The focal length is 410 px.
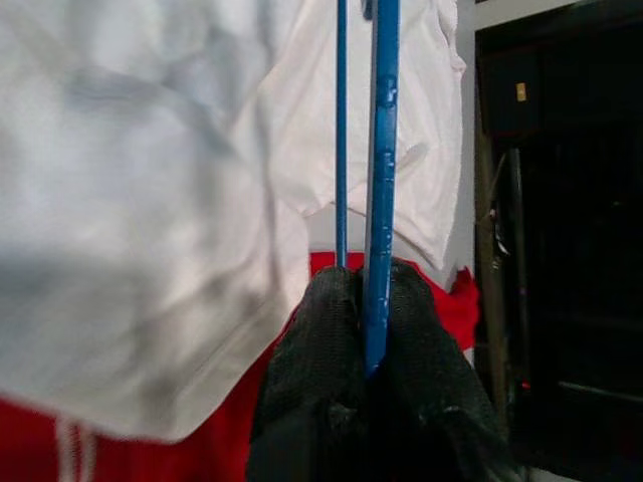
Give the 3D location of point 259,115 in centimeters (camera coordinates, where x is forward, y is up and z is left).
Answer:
(19.1, 5.7, 3.2)

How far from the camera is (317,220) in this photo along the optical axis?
239 millimetres

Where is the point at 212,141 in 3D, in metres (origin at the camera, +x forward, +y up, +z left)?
(0.163, 0.039, 0.046)

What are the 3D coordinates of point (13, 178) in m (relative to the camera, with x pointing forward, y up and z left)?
(0.105, 0.016, 0.083)

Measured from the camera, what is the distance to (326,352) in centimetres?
6.3

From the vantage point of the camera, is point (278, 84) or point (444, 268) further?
point (444, 268)

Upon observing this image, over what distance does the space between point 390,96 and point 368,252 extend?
0.081ft

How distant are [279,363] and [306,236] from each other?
164 millimetres

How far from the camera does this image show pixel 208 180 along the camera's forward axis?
160mm

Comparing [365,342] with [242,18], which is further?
[242,18]

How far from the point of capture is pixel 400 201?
1.153ft

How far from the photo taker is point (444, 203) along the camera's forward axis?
0.481 meters

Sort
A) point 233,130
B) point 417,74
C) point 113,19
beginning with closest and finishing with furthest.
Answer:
point 113,19, point 233,130, point 417,74

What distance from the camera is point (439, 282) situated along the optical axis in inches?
18.73

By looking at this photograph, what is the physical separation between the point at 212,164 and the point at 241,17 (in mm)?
72

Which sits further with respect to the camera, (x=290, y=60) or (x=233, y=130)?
(x=290, y=60)

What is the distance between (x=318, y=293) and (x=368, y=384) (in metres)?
0.019

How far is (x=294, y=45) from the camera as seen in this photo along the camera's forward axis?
8.55 inches

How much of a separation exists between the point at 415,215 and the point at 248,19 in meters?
0.251

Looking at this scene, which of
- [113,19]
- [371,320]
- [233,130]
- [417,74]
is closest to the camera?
[371,320]

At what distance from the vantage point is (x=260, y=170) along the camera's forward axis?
0.623 feet

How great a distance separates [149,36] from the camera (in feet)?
0.462
